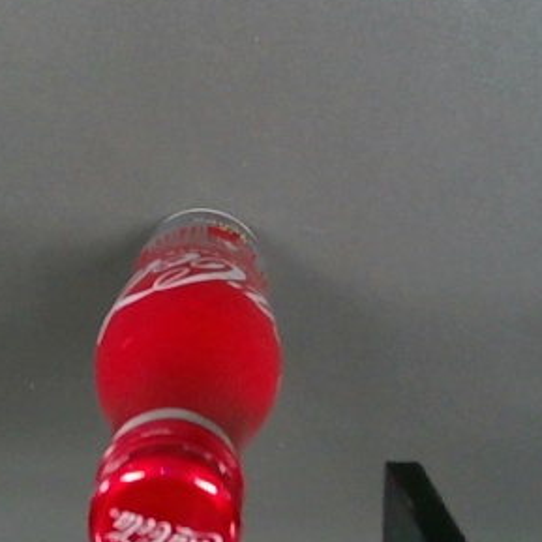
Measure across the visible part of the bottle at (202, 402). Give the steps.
Actual size ≈ 4.2 cm
Opposite edges: (100, 399), (270, 405)
Size in pixels = √((270 - 100)² + (405 - 399)²) = 170 px
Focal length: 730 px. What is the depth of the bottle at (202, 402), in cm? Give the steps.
Distance = focal length × actual size / size in pixels = 730 × 4.2 / 170 = 18.0 cm
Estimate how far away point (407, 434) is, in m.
0.323
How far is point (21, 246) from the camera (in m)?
0.307
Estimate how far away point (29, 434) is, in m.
0.323
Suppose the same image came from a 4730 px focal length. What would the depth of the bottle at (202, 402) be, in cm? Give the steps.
Distance = focal length × actual size / size in pixels = 4730 × 4.2 / 170 = 116.9 cm
